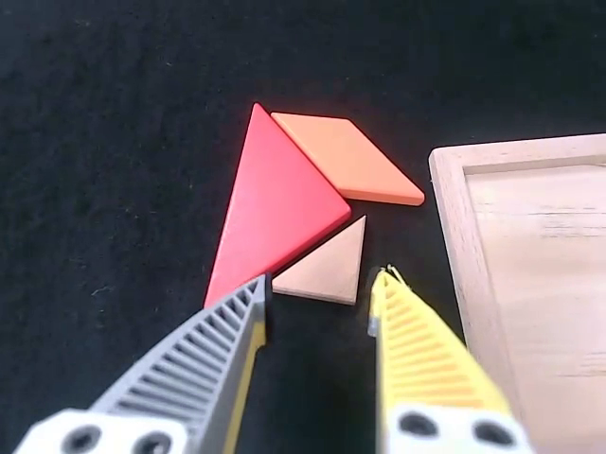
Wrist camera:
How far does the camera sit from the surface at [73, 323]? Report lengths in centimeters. About 15.9cm
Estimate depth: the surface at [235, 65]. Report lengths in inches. About 8.0in
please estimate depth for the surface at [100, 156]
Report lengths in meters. About 0.187m
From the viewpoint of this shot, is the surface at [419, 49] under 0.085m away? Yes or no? No
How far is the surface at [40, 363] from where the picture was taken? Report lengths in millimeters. About 155mm
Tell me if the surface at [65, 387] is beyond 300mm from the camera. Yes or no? No
